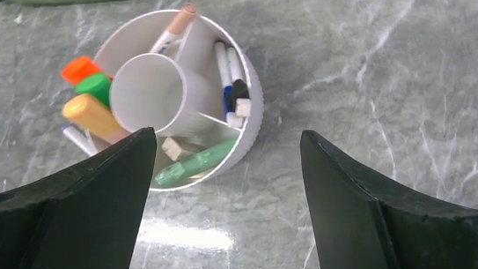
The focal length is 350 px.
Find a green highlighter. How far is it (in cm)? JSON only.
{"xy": [95, 85], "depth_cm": 26.7}
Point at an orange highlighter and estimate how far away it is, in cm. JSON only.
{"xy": [84, 109], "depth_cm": 25.3}
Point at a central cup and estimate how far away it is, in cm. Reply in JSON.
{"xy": [158, 93], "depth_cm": 32.8}
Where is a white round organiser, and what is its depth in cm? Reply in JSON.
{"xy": [135, 38], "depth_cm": 31.6}
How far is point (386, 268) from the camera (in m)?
0.062
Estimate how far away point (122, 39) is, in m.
0.310
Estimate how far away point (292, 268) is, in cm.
33.1
